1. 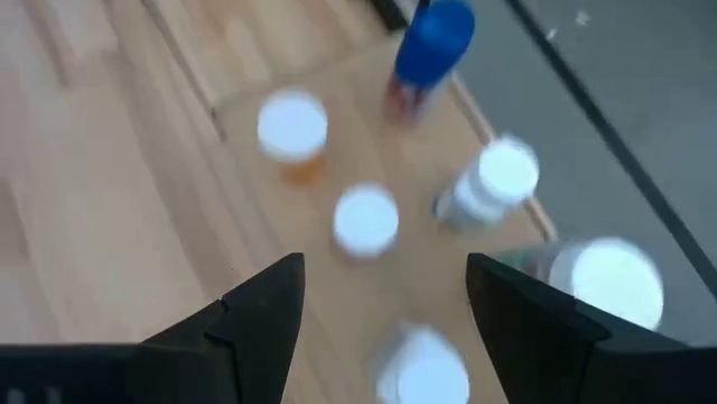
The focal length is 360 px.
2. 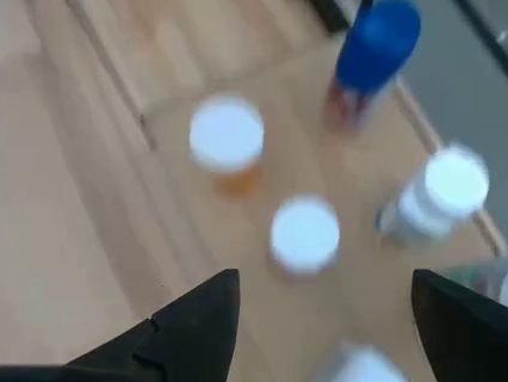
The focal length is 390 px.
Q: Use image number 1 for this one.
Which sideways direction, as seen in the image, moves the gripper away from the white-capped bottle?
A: left
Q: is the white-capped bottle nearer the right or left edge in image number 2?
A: right
